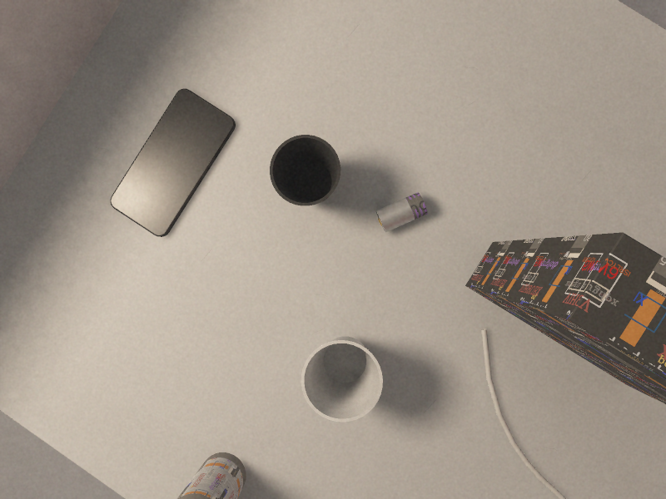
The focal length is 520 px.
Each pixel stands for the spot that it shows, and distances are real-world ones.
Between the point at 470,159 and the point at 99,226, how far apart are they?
428 mm

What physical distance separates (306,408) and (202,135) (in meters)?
0.328

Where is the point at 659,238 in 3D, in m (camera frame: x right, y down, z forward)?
(0.354, -0.012, 0.562)

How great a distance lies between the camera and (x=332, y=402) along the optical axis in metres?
0.519

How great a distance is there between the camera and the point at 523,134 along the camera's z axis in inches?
22.45

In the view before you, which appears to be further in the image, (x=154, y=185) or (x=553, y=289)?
(x=154, y=185)

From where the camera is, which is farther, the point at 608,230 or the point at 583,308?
the point at 608,230

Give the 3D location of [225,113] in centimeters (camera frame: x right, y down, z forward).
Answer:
(-12.1, -15.3, 58.1)

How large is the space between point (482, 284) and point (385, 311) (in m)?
0.119

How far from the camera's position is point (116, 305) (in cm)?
59.5

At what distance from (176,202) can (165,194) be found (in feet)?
0.054

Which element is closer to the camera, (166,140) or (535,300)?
(535,300)

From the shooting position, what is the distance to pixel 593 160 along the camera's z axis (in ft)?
1.857

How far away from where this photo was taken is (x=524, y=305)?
1.195ft

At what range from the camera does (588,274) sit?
295 millimetres

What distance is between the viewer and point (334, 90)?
582mm

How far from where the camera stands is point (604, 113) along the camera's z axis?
0.566 meters

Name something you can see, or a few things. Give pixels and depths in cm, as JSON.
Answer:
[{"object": "phone", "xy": [172, 162], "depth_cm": 58.3}, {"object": "cup", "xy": [341, 380], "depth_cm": 57.6}, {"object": "battery", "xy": [401, 212], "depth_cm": 55.1}]
